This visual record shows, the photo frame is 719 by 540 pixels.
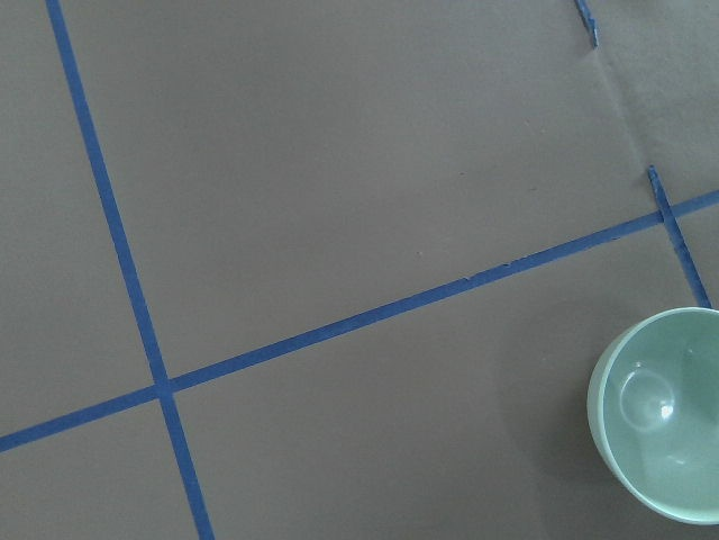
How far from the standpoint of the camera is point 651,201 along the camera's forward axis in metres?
0.408

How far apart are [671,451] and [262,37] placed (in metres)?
0.435

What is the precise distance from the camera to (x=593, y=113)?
0.416 m

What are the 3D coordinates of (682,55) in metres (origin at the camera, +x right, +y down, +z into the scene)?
(0.264, -0.178, 0.426)

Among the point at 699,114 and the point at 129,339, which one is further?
the point at 699,114

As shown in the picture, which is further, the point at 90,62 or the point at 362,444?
the point at 90,62

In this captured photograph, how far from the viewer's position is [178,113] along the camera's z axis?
0.399m

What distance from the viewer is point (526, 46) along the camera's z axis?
42.0 cm

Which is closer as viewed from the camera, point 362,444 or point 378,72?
point 362,444

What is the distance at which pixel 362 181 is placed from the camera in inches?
15.72

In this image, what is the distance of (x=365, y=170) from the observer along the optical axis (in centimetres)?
40.1

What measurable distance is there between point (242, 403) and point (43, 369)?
143 millimetres

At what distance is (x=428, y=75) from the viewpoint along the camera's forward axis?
16.25 inches

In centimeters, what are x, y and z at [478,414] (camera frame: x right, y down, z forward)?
(8.6, 10.3, 38.1)

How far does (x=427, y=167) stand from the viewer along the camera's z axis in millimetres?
403

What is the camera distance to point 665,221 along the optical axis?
40.7cm

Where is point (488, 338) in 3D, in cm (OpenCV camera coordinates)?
(9.5, 4.8, 38.9)

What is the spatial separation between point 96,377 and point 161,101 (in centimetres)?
21.0

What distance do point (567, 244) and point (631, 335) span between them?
8.9 cm

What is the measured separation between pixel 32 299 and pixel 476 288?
0.325m

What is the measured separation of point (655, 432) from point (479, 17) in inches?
13.59
